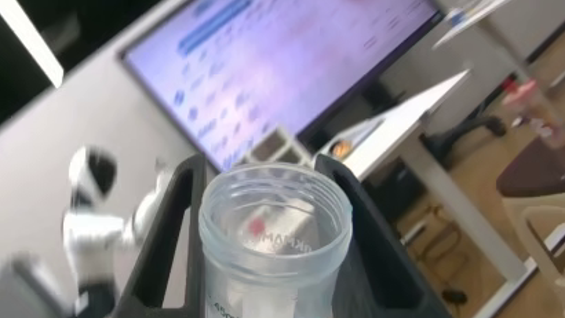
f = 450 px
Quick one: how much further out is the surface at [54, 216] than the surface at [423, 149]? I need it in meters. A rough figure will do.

1.1 meters

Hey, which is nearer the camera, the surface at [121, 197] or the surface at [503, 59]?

the surface at [121, 197]

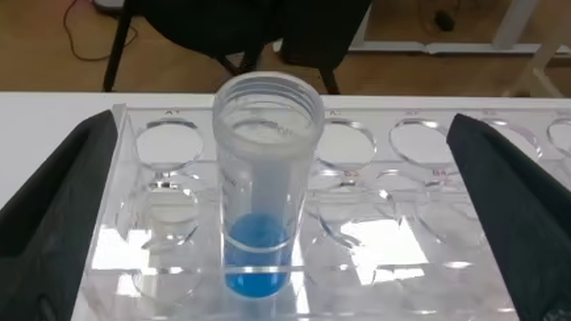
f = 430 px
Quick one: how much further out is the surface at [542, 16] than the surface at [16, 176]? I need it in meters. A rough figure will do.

1.8 meters

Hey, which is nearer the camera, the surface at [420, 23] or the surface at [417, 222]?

the surface at [417, 222]

